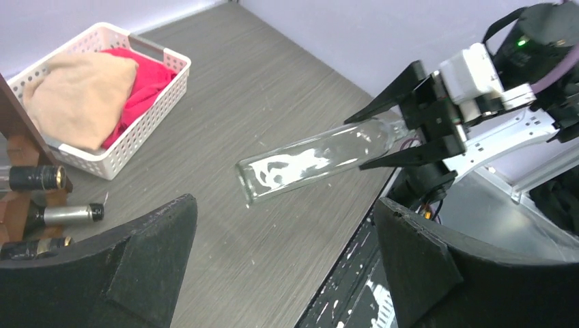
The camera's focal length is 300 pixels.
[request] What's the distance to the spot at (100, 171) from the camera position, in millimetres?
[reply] About 483 millimetres
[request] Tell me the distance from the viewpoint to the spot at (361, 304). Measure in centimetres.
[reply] About 50.9 centimetres
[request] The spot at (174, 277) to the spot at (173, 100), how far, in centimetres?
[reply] About 56.7 centimetres
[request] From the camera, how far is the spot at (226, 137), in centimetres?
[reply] About 63.4 centimetres
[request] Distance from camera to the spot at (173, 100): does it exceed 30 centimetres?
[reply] Yes
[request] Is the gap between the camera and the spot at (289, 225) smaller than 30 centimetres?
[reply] No
